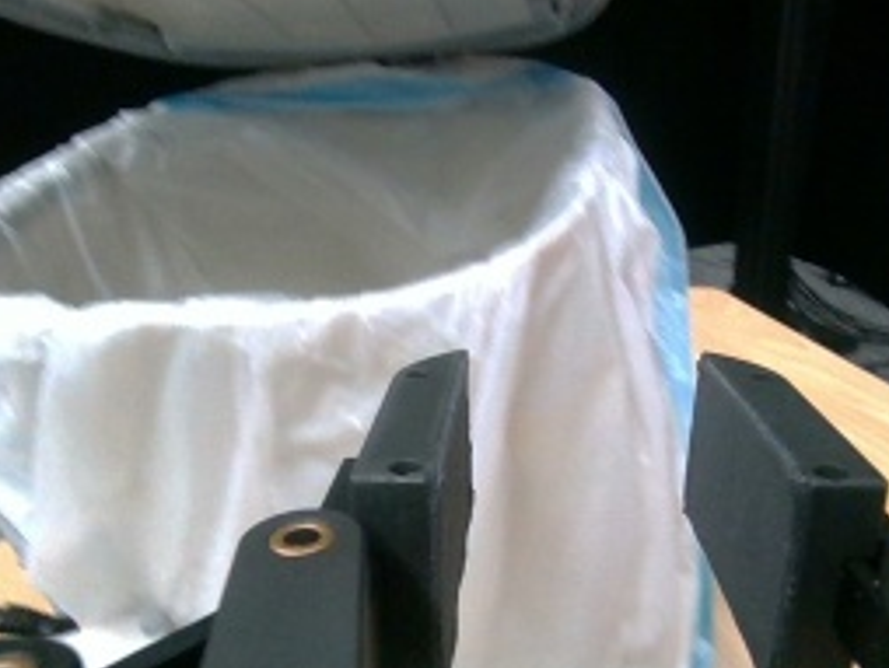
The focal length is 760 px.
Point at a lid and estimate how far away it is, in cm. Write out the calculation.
Pixel: (243, 15)
Endpoints: (1, 15), (593, 15)
Span in the image = 593 - 1 = 592 px
Actual span ≈ 19.2 cm
Distance = focal length · actual span / span in the image = 760 · 19.2 / 592 = 24.6 cm
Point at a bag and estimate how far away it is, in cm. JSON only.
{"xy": [236, 215], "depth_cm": 29.6}
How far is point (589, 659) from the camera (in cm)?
21.7
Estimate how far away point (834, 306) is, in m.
1.67
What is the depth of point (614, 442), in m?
0.20
